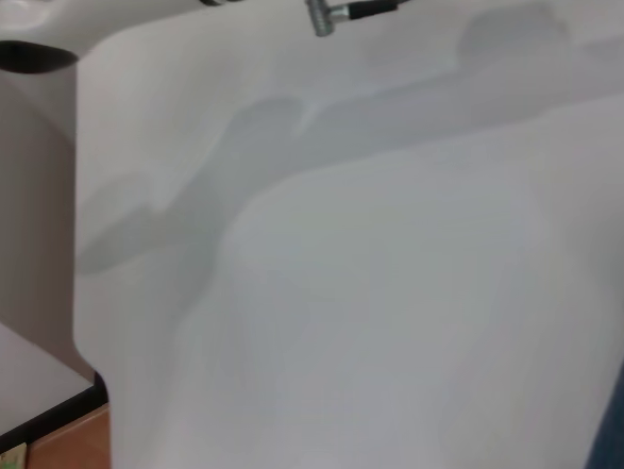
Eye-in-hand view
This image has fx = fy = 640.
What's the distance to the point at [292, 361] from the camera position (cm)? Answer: approx. 32.8 cm
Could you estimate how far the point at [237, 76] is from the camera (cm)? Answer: approx. 51.8 cm
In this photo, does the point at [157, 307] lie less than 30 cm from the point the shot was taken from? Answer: no
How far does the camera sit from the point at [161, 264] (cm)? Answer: approx. 41.8 cm
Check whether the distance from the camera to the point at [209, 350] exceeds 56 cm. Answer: no
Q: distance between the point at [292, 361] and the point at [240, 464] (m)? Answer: approx. 0.055 m
